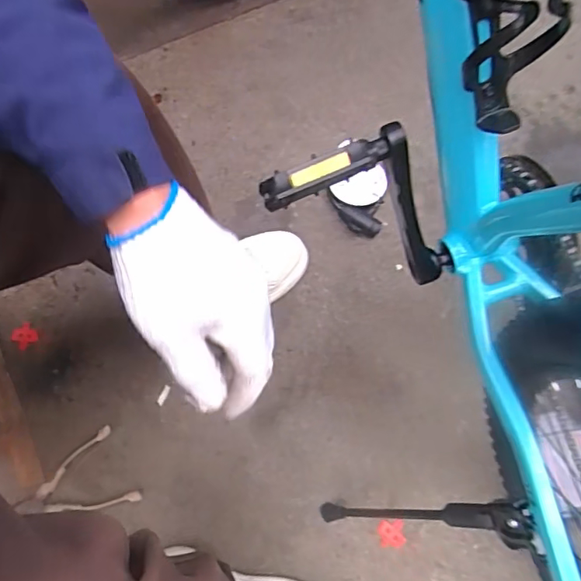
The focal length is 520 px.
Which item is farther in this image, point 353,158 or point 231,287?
point 353,158

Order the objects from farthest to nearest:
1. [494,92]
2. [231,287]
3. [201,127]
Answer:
[201,127] → [494,92] → [231,287]

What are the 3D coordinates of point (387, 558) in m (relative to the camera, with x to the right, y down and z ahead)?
(0.139, 0.387, 0.734)

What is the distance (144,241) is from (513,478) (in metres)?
0.451

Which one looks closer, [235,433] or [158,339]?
[158,339]

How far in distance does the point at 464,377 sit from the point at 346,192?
353mm

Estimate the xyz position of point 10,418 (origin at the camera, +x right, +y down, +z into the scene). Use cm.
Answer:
(-42.7, 19.5, 75.6)

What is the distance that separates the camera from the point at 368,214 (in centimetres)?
87.6

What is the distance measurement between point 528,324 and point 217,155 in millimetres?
613

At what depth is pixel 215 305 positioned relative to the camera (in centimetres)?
32.8

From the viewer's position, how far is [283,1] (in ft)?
3.330

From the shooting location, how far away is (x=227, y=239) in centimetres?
34.0

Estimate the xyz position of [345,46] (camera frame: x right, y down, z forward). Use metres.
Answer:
(0.100, -0.452, 0.995)

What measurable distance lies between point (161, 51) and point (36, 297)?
0.514 metres

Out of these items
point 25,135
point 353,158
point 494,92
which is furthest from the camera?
point 494,92

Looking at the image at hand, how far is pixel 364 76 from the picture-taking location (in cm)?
97.5

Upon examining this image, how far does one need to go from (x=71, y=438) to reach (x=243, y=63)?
718 mm

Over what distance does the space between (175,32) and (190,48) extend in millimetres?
50

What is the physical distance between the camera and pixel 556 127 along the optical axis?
96.3 centimetres

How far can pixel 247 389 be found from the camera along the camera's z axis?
0.349 metres

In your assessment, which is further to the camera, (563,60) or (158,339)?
(563,60)

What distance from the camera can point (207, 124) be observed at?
3.058 ft

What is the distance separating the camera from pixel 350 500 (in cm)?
75.0
